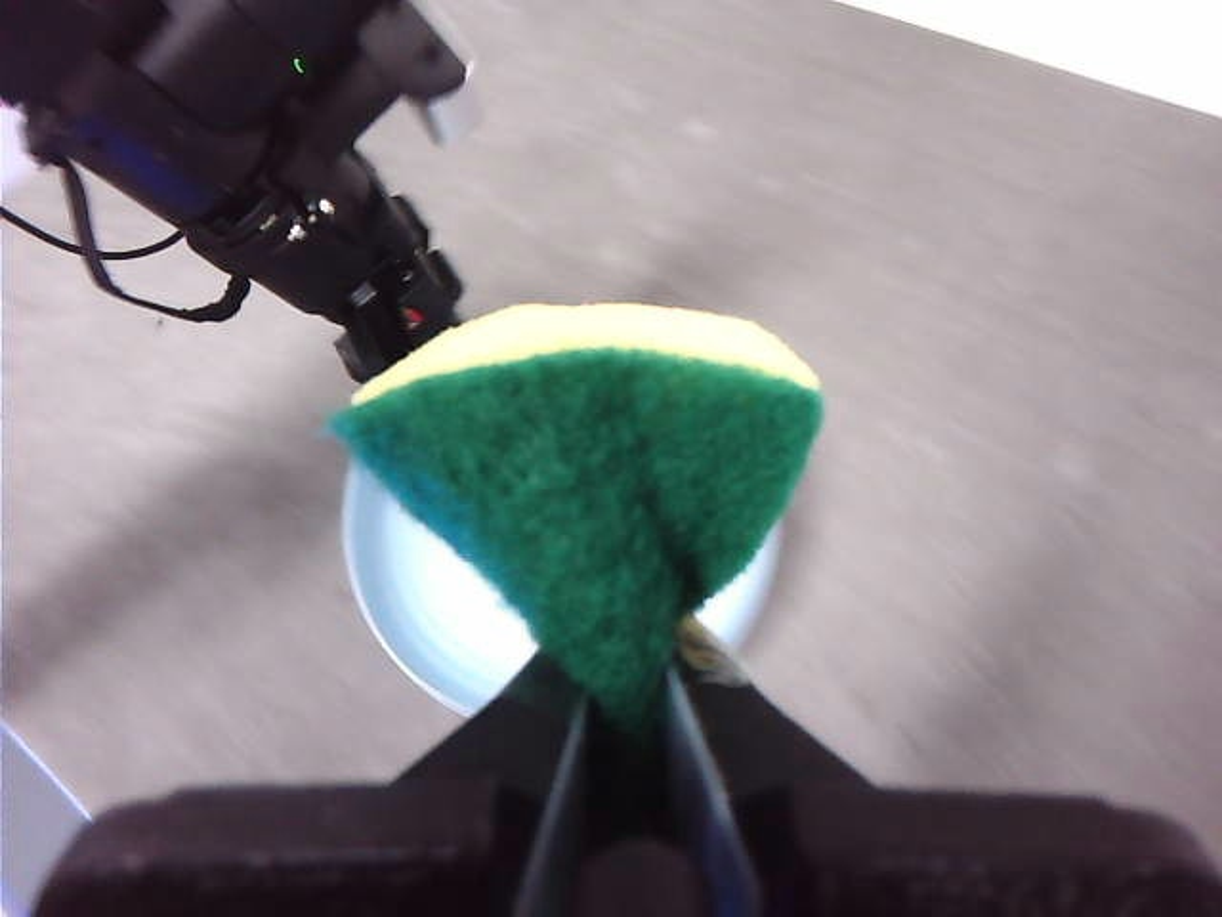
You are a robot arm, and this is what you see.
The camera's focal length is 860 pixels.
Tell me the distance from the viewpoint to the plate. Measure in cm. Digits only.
45.4

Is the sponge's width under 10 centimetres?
yes

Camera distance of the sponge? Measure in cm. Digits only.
9.5

